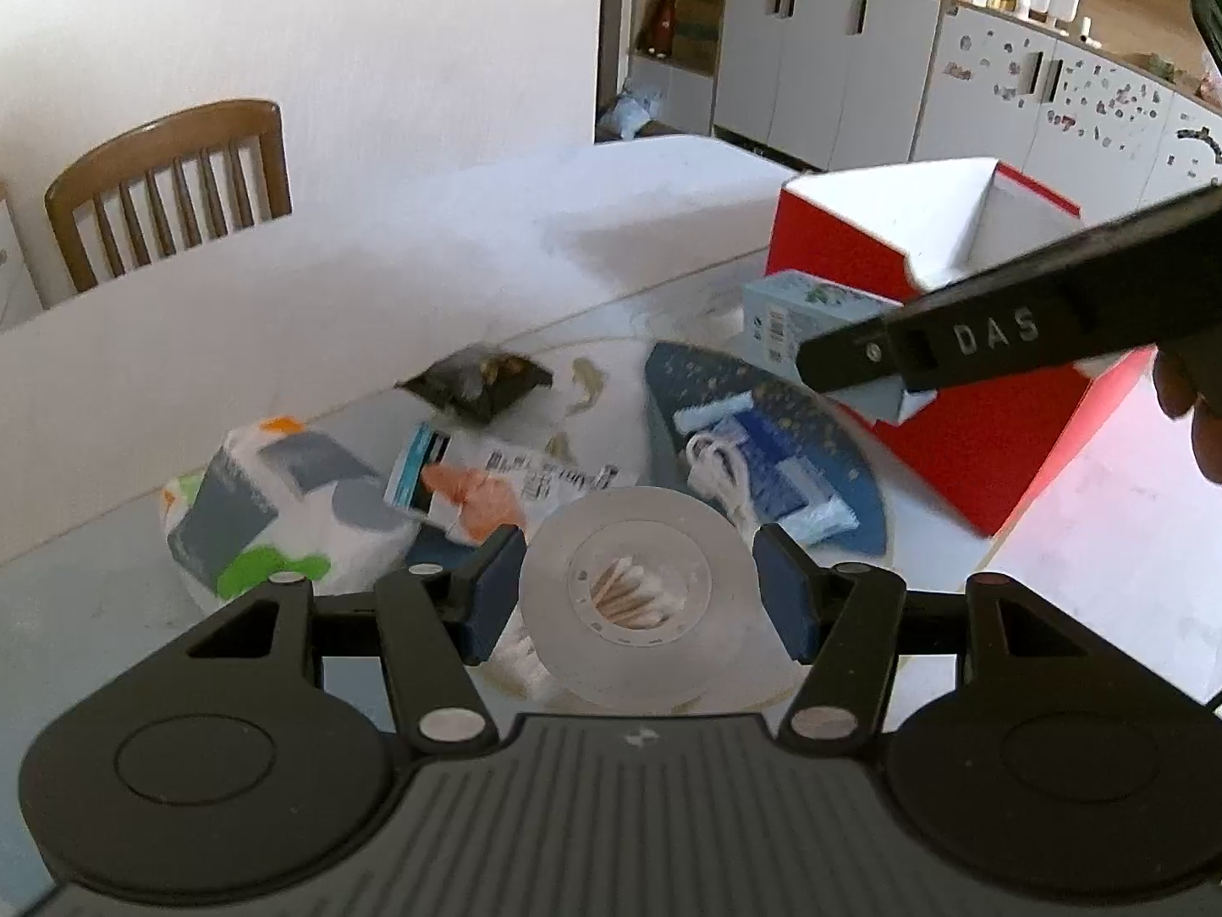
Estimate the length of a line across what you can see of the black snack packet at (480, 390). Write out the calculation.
Physical size ≈ 4.0 cm
Opposite edges: (458, 351), (495, 416)
Size in the image = √((495 - 458)² + (416 - 351)²) = 75 px
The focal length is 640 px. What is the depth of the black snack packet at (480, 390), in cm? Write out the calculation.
Distance from the camera = focal length × physical size / size in the image = 640 × 4.0 / 75 = 34.1 cm
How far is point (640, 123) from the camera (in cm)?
291.7
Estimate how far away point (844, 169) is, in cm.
221.6
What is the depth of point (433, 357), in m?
0.377
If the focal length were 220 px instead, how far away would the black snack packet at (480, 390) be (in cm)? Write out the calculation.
Distance from the camera = focal length × physical size / size in the image = 220 × 4.0 / 75 = 11.7 cm
